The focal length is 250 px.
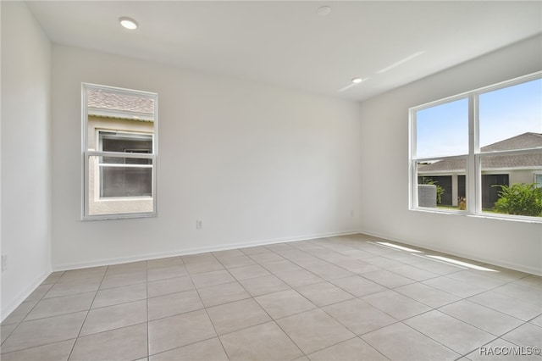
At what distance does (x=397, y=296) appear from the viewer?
7.61 ft

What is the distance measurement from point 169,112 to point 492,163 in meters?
4.44

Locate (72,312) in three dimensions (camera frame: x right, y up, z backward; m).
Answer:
(-1.62, -1.08, -2.03)

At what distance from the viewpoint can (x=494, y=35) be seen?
2783 mm

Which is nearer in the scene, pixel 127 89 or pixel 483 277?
pixel 483 277

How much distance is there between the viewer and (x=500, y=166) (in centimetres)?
322

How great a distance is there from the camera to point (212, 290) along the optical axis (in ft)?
8.02

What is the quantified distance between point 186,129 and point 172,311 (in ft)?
7.99

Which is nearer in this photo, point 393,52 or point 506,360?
point 506,360

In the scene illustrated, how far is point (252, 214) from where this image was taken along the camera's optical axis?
13.4ft

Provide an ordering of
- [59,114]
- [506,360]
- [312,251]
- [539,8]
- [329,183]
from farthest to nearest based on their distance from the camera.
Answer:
[329,183], [312,251], [59,114], [539,8], [506,360]

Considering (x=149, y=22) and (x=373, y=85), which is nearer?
(x=149, y=22)

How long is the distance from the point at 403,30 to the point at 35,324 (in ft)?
14.0

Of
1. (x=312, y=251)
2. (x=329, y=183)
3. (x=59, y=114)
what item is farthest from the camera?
(x=329, y=183)

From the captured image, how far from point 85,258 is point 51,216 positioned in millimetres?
632

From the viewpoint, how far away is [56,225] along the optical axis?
2941 millimetres

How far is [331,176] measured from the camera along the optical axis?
191 inches

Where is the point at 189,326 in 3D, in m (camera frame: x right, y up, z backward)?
(-0.60, -1.08, -1.83)

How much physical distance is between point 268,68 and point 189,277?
9.80 feet

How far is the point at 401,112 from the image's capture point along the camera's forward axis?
14.2 feet

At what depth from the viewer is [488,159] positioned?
3.33 meters

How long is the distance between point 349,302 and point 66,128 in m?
3.68

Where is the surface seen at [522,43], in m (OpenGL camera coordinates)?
(2.96, 1.61, -2.92)
